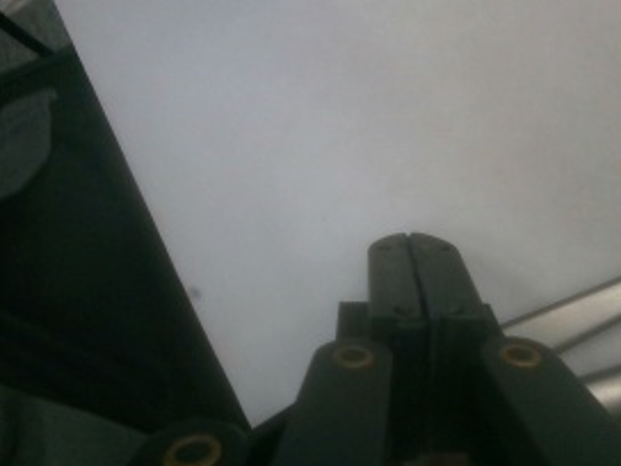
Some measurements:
depth check: the surface at x=567, y=245 beyond the surface at x=156, y=35?
[1] Yes
[2] No
Answer: [2]
Estimate how far the surface at x=227, y=314 lies from the surface at x=473, y=293 in the physical scene.
[1] 6.5 cm
[2] 11.3 cm
Answer: [1]
Quick one: depth of the surface at x=473, y=293?
[1] 24.8 cm
[2] 7.8 cm
[3] 13.9 cm
Answer: [2]
